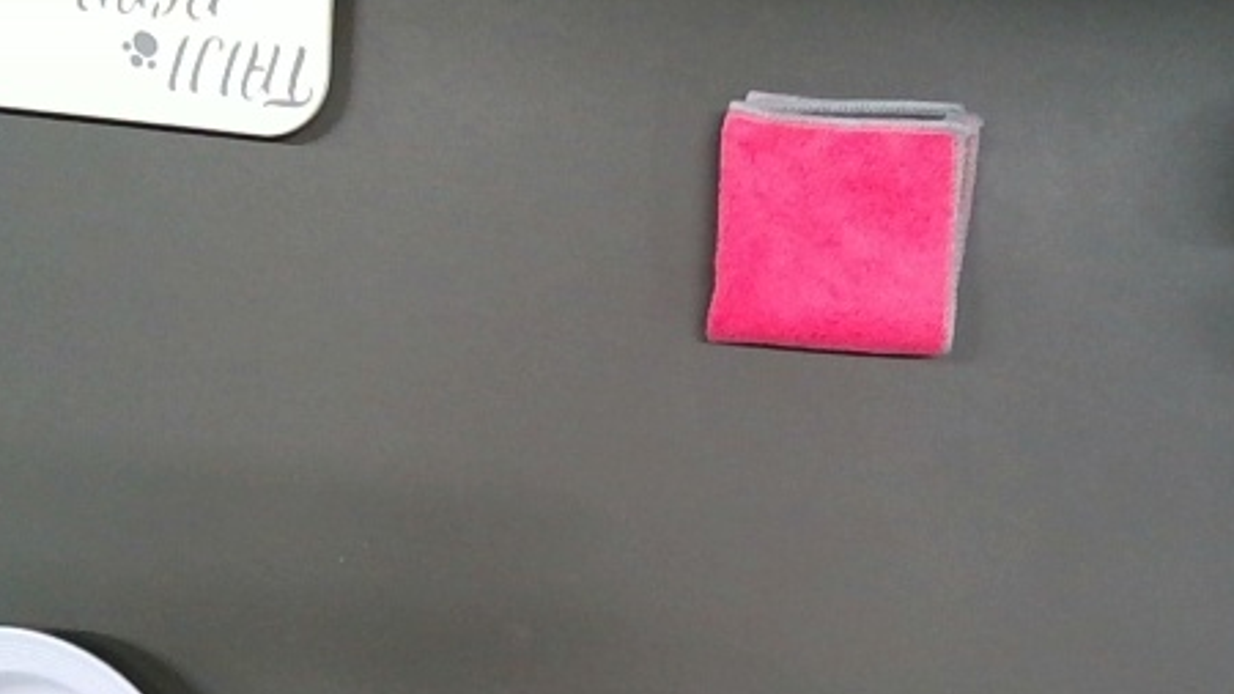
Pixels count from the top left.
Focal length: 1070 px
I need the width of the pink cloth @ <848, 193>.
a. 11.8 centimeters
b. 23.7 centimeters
a
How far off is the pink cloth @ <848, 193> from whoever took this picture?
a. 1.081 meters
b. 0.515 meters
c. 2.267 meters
b
